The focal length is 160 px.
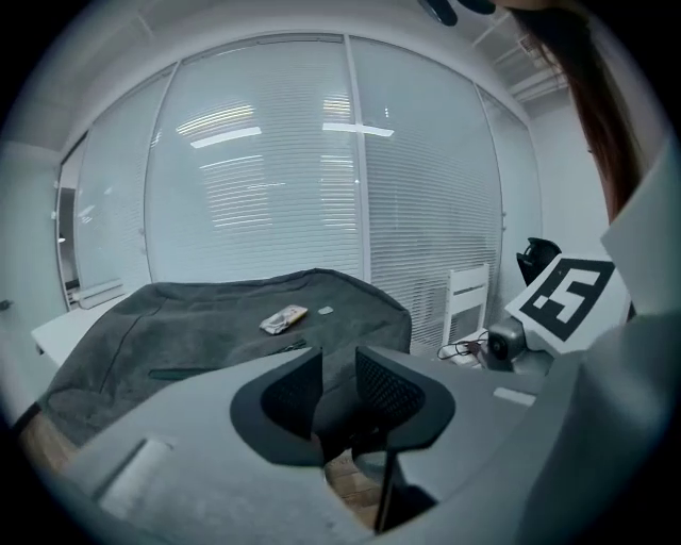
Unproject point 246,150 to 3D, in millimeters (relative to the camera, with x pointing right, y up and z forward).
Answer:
(-412, 525, 549)

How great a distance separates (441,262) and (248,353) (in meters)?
0.961

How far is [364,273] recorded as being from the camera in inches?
28.76

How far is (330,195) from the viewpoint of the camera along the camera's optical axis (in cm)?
65.9

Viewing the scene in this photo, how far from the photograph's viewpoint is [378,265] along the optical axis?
753 millimetres

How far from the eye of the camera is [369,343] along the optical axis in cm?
17.0

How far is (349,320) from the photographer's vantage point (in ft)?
0.728

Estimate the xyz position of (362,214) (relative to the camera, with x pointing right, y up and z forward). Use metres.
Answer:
(0.097, 0.245, 0.682)

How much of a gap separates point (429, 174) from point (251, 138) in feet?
2.921

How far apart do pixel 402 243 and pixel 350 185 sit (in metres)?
0.369

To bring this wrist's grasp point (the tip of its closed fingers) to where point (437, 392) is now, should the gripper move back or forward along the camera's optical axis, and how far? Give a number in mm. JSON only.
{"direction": "back", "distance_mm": 66}

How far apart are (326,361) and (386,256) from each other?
672 millimetres

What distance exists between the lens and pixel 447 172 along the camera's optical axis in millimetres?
739

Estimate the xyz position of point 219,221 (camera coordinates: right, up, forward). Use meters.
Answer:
(-0.524, 0.209, 0.588)

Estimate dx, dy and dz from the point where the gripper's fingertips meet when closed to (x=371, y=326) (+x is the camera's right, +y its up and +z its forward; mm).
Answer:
(33, -19, 88)

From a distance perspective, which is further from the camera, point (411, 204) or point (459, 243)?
point (459, 243)

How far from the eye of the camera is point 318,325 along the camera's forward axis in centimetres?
22.1

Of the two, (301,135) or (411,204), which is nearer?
(301,135)

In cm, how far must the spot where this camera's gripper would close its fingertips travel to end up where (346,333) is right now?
8.7

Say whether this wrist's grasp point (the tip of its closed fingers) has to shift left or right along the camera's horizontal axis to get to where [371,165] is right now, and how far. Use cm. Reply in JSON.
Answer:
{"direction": "right", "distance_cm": 13.8}

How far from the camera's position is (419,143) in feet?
2.229

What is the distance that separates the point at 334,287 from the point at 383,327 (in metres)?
0.152

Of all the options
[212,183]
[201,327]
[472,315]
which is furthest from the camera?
[472,315]

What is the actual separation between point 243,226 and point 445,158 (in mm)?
1129

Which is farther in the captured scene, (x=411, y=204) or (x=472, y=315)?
(x=472, y=315)

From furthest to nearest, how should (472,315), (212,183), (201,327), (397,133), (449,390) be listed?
1. (472,315)
2. (397,133)
3. (212,183)
4. (201,327)
5. (449,390)

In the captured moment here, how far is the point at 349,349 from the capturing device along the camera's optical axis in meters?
0.158
